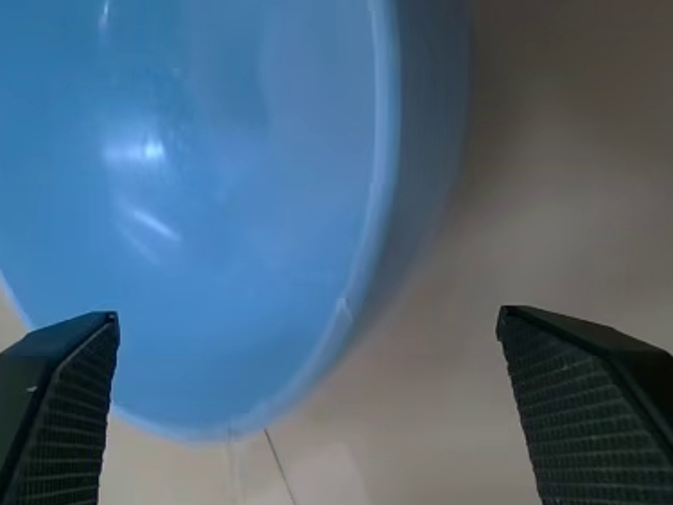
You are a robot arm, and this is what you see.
Depth estimate for the blue bowl at (160,126), please. about 0.186 m
Depth estimate for the spot at (178,9), please. about 0.175 m
Depth estimate for the spot at (630,502), please. about 0.074 m
Depth estimate for the spot at (216,106), please. about 0.178 m
Depth estimate for the spot at (70,344), please. about 0.080 m
